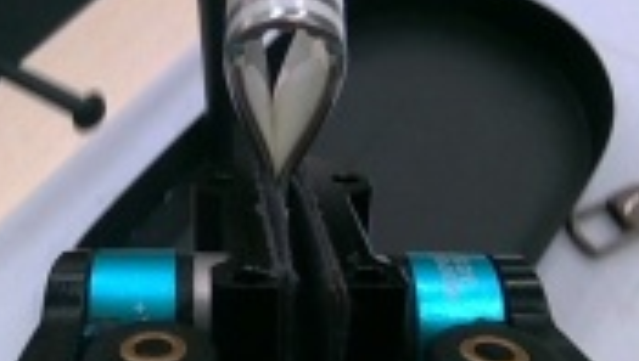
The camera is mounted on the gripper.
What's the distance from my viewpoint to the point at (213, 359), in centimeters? 7.0
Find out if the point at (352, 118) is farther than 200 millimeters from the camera Yes
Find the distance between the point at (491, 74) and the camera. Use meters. 0.412
